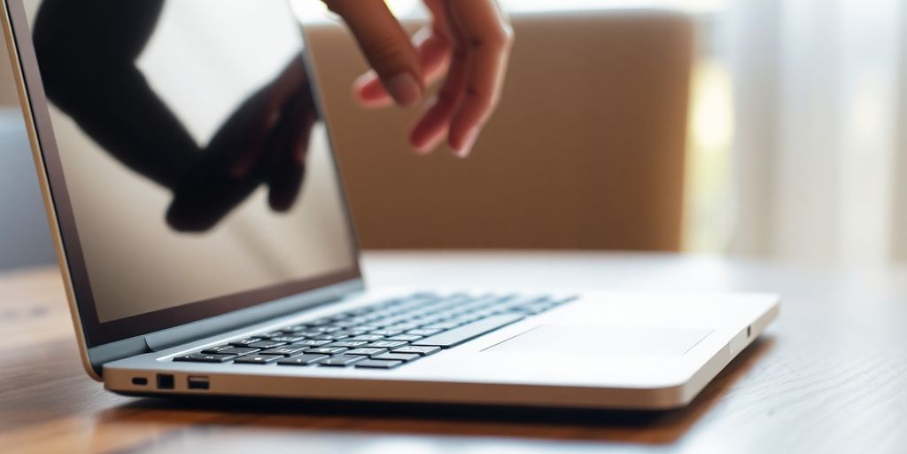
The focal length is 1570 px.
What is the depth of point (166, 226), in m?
0.714
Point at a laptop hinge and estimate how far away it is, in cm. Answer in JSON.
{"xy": [249, 316], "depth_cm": 73.1}
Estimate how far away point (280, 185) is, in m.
0.842
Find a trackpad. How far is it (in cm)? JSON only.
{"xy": [604, 340], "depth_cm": 64.6}
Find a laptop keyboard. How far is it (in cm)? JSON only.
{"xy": [383, 332], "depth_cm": 66.5}
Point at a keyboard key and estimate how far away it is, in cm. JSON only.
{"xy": [469, 331], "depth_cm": 66.1}
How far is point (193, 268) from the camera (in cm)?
71.4
